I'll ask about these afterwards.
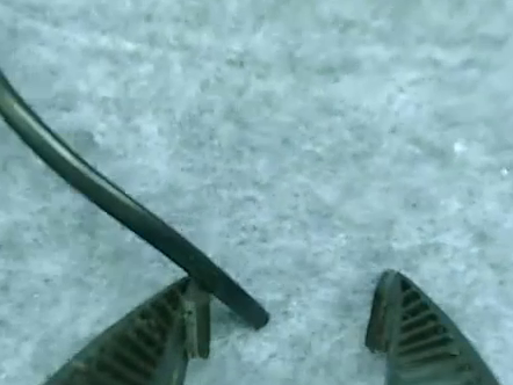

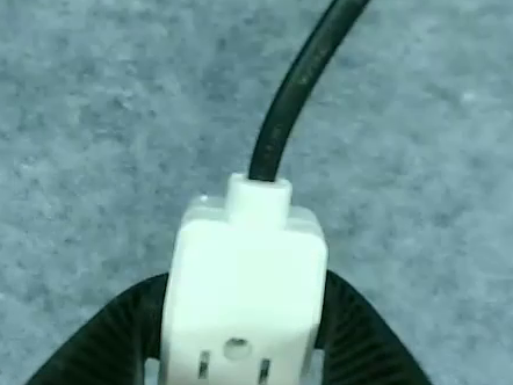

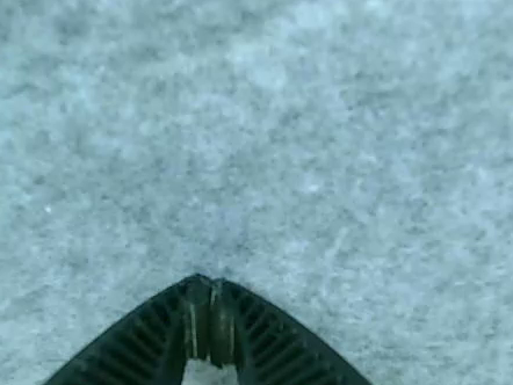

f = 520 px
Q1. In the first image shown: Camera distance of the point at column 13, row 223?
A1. Around 13.8 cm

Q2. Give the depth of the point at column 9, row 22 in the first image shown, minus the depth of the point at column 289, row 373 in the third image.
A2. 4.5 cm

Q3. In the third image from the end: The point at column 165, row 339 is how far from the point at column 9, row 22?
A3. Around 9.4 cm

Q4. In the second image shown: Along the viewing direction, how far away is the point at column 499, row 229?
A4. Around 16.2 cm

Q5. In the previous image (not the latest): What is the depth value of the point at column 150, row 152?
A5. Around 14.2 cm

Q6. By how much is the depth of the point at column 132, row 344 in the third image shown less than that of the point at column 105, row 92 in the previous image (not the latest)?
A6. 3.1 cm

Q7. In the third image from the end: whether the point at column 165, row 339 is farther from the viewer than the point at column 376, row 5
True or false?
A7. False

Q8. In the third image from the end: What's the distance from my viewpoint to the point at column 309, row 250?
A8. Around 13.5 cm

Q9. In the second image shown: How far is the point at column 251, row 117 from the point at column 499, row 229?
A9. Around 8.6 cm

